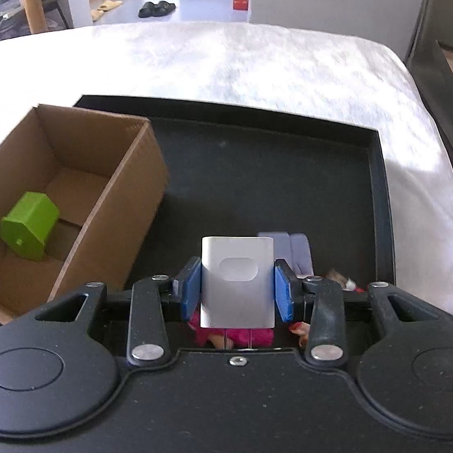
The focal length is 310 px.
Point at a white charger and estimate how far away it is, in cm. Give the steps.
Position in the image: (237, 281)
Opposite edges: (237, 237), (237, 329)
Apparent span = 329 - 237 = 92 px
Physical span ≈ 3.9 cm
Distance = focal length * physical span / apparent span = 310 * 3.9 / 92 = 13.1 cm
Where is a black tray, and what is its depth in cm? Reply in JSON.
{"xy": [270, 175], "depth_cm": 32.5}
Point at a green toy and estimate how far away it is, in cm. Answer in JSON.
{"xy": [29, 226], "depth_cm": 21.9}
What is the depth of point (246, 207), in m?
0.300
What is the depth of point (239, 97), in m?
0.435
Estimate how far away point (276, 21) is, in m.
1.384
